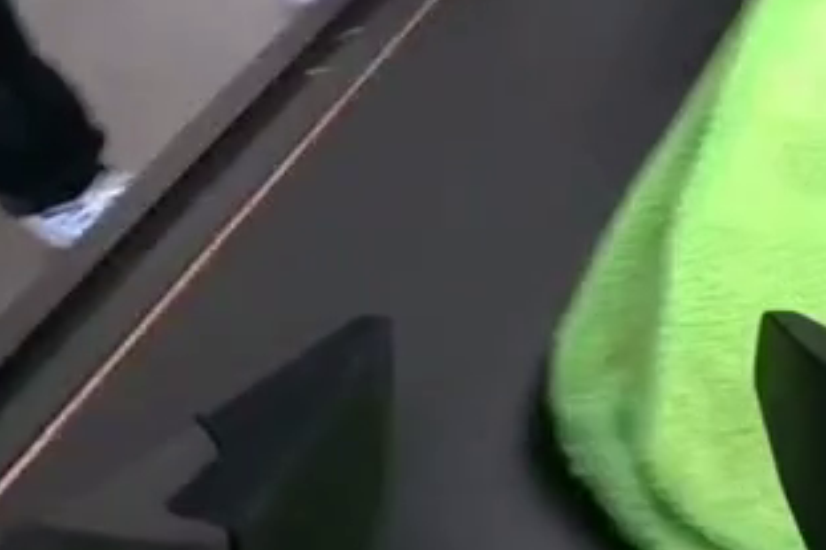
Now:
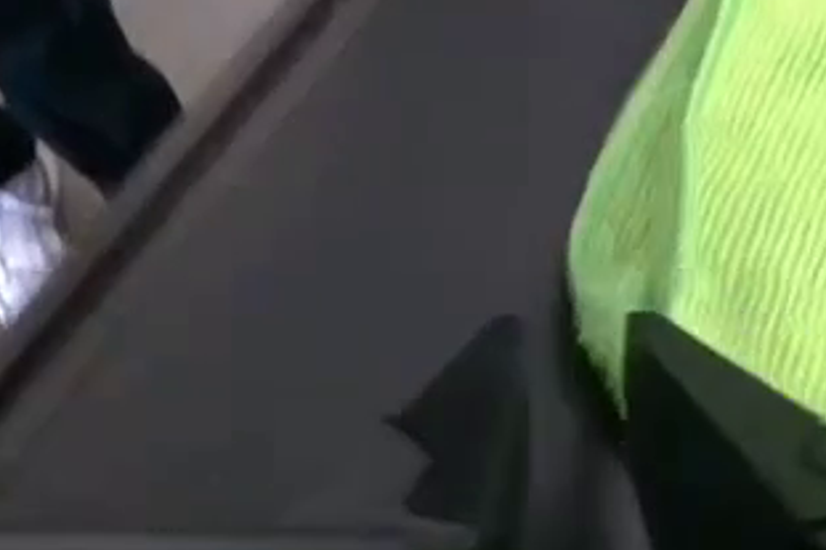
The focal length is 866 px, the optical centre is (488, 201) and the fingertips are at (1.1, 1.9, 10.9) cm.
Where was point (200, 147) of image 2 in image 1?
[158, 215]
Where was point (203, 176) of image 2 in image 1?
[159, 248]
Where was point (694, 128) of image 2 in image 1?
[692, 232]
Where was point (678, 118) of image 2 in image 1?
[676, 219]
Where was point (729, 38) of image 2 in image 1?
[729, 139]
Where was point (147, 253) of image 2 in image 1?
[80, 335]
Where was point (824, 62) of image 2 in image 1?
[823, 175]
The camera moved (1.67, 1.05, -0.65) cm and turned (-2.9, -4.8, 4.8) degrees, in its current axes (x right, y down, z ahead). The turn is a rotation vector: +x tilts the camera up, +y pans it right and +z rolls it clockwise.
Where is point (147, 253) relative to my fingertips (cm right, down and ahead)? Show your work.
In image 1: (80, 335)
Lens distortion: small
Without the rotation = (80, 335) rotated by (2.9, 4.8, -4.8) degrees = (178, 316)
Parallax in y = 316 - 253 = 63 px
Pixels from centre = 316 - 201 = 115 px
Depth = (focal length * move down - pixels from centre * move ahead) / parallax = (866 * 1.05 - 115 * (-0.65)) / 63 = (909.3 - (-74.75)) / 63 = 984.05 / 63 = 15.6 cm
Right of the camera = (x - centre x) * depth / focal length = (147 - 488) * 15.6 / 866 = -6.1 cm
Down from the camera = (y - centre y) * depth / focal length = (253 - 201) * 15.6 / 866 = 0.9 cm
Offset = (right, down, depth) - fingertips = (-6.1, 0.9, 15.6) - (1.1, 1.9, 10.9) = (-7.2, -1.0, 4.7) cm
Is that point where the fingertips would close? no
